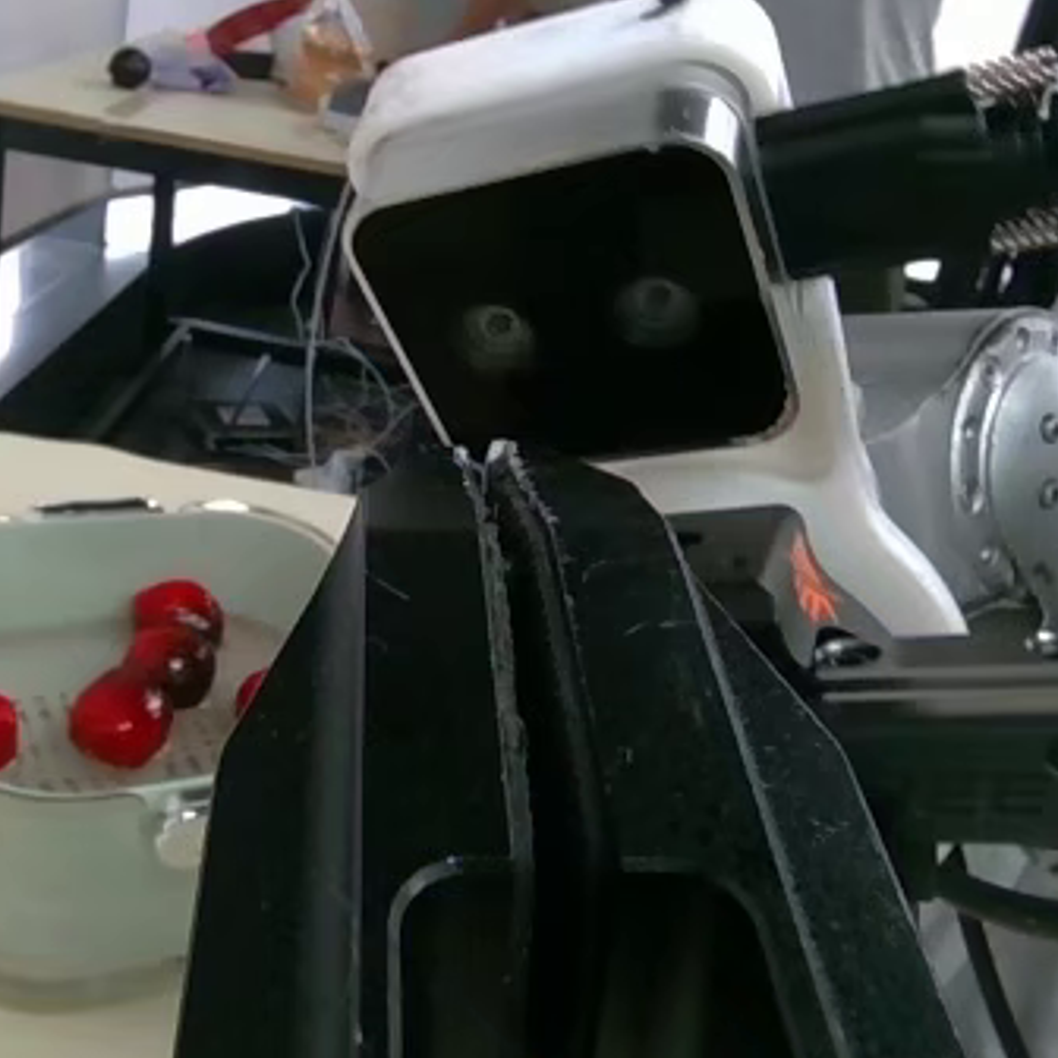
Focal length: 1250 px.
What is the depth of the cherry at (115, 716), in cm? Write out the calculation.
Actual size ≈ 3.0 cm
Endpoints: (75, 696), (166, 741)
Size in the image = √((166 − 75)² + (741 − 696)²) = 102 px
Depth = focal length × actual size / size in the image = 1250 × 3.0 / 102 = 36.8 cm
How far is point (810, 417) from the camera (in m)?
0.137
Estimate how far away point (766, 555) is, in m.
0.126
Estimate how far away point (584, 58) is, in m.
0.124
